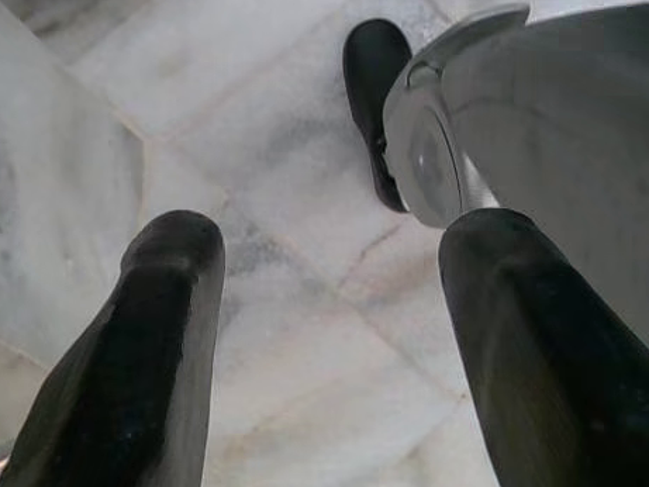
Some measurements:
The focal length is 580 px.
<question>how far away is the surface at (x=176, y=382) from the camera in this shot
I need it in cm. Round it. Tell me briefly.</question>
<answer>6 centimetres or so.</answer>
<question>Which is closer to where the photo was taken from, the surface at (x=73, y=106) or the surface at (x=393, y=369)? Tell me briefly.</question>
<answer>The nearer one is the surface at (x=73, y=106).</answer>
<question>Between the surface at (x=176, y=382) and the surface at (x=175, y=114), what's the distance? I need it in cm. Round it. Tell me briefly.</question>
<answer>Close to 55 centimetres.</answer>
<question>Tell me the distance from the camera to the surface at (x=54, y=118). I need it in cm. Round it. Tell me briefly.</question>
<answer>Approximately 58 centimetres.</answer>
